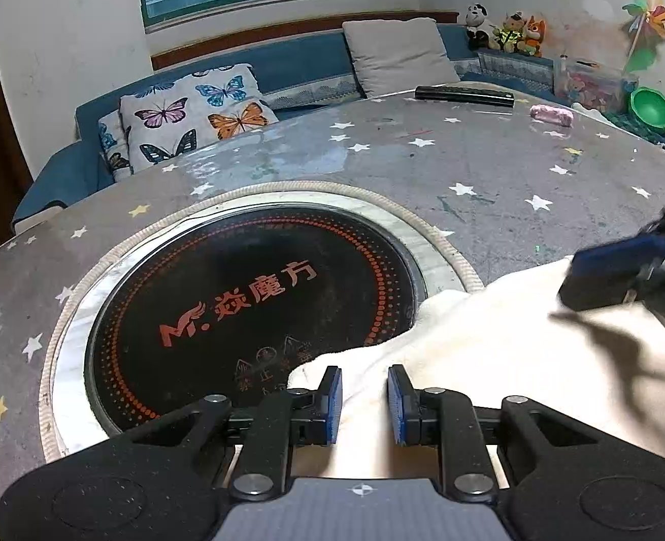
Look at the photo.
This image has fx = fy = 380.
Operator: Find the depth of the surface at (172,1). (in cm) Just the number.
Robot: 181.4
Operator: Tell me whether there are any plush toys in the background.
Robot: Yes, there are.
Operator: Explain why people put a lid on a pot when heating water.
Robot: A lid keeps heat and steam in, so the water boils sooner.
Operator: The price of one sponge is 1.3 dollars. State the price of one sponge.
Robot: 1.3 dollars
Operator: delta depth the surface at (263,19) vs the black cooktop located at (255,308) in cm? Just the number.
Robot: 172.7
Operator: Is the distance from the camera to the surface at (168,85) smaller than the distance from the camera to the cloth located at (514,359)? Answer yes or no.
Robot: No
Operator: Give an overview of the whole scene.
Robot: A dark gripper reaches over a grey table covered in stars, next to a cream-coloured cloth and a round black panel with red markings. Behind the table is a blue sofa with cushions, and some plush toys sit in the far corner.
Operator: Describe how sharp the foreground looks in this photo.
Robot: The foreground is fairly clear, though the dark object at the right edge looks blurred.
